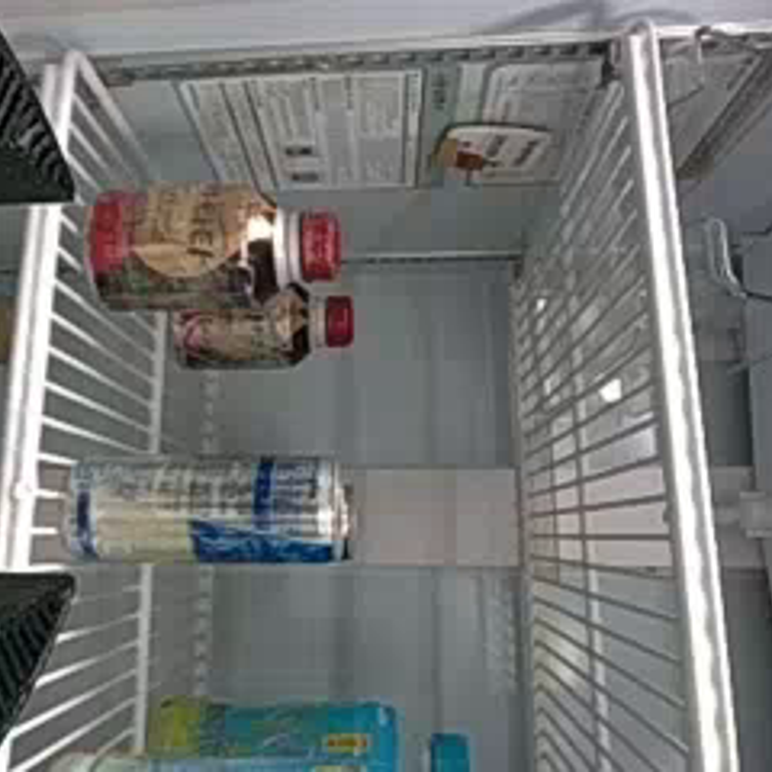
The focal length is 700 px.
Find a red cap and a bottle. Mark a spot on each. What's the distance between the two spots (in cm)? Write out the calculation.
Red cap: at (323, 236), depth ~ 35.6 cm
Bottle: at (194, 246), depth ~ 35.0 cm
Offset across the image ~ 6.5 cm
Depth offset = 35.6 - 35.0 = 0.6 cm
Total distance = sqrt(offset across the image**2 + depth offset**2) = sqrt(6.5**2 + 0.6**2) = 6.5 cm
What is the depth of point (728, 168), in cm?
48.3
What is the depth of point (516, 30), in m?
0.356
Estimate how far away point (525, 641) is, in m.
0.590
